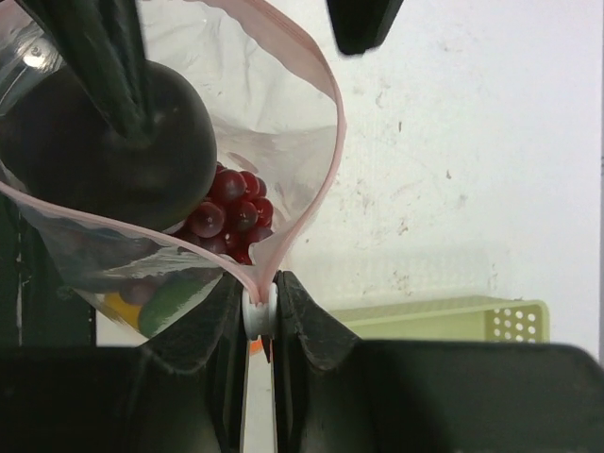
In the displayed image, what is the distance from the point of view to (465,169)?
54.9 cm

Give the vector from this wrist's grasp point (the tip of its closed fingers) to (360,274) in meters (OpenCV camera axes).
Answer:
(0.084, 0.038, 0.344)

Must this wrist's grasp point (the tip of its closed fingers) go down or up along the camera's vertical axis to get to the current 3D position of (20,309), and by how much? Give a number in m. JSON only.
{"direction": "down", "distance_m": 0.059}

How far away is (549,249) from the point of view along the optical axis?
607mm

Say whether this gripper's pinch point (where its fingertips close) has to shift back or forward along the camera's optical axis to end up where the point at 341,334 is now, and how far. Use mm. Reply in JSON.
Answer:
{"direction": "back", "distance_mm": 64}

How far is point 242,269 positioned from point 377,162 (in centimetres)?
40.2

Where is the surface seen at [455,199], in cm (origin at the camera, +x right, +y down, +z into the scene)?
(19.6, -3.5, 54.4)

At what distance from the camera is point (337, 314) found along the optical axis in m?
0.46

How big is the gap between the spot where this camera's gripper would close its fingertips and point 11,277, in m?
0.33

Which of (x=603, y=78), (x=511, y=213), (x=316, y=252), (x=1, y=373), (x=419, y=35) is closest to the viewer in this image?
(x=1, y=373)

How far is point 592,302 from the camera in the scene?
642 mm

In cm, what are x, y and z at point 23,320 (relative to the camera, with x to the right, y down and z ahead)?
(-25.8, 8.7, 35.6)

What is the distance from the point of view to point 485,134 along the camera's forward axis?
1.839ft

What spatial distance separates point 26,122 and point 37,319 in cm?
28.9

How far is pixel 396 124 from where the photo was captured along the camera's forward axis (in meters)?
0.51

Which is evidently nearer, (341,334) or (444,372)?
(444,372)

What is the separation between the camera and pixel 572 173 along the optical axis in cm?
62.2

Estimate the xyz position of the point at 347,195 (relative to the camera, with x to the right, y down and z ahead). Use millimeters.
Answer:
(52, -36, 485)

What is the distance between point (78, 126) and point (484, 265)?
53.8 centimetres

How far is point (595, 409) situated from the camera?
0.03 m

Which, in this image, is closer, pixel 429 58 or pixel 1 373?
pixel 1 373

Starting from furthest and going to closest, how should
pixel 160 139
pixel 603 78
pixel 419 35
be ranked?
pixel 603 78, pixel 419 35, pixel 160 139

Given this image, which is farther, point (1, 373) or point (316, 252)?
point (316, 252)

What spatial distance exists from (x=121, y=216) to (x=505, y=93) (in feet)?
1.87

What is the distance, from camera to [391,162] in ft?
1.66

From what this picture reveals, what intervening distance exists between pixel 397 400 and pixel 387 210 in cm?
48.5

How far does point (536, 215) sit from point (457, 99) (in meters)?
0.20
